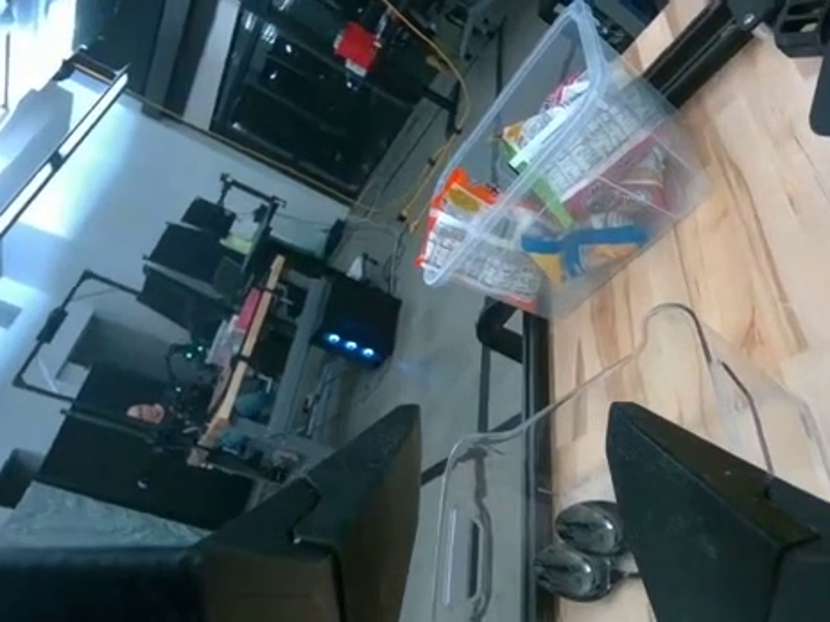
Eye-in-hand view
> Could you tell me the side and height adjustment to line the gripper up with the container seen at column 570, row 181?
7.4 centimetres to the right, 0.5 centimetres up.
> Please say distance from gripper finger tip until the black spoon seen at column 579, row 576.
~34.8 centimetres.
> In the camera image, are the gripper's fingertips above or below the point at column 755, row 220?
Below.
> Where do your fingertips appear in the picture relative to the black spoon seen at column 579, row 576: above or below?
Above.
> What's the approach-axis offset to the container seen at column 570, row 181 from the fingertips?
~40.6 centimetres.
